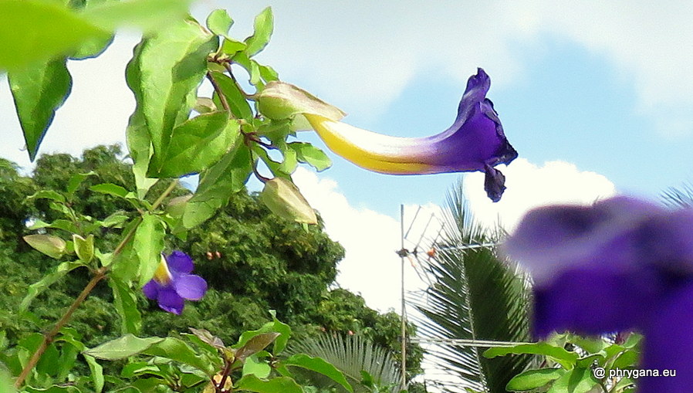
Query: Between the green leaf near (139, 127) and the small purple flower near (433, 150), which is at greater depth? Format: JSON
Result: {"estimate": "small purple flower"}
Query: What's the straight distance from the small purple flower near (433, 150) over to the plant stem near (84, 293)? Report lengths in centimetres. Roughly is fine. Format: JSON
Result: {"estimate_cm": 13}
